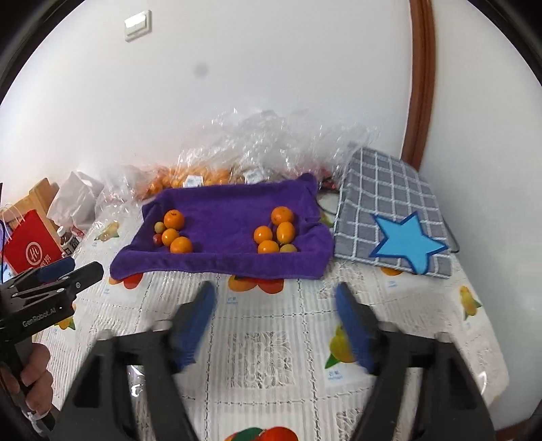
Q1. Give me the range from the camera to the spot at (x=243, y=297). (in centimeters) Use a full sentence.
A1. From the lens, the spot at (x=243, y=297) is about 28.6 cm away.

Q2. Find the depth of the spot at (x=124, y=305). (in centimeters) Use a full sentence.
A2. The camera sees the spot at (x=124, y=305) at a depth of 26.0 cm.

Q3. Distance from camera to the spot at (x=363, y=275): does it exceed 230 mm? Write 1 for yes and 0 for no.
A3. 1

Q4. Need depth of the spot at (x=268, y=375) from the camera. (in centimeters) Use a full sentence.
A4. The spot at (x=268, y=375) appears at a camera distance of 20.1 cm.

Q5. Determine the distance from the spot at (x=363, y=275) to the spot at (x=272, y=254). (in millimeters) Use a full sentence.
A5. Measured point to point, the spot at (x=363, y=275) and the spot at (x=272, y=254) are 147 mm apart.

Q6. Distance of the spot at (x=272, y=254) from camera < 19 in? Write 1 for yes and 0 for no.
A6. 1

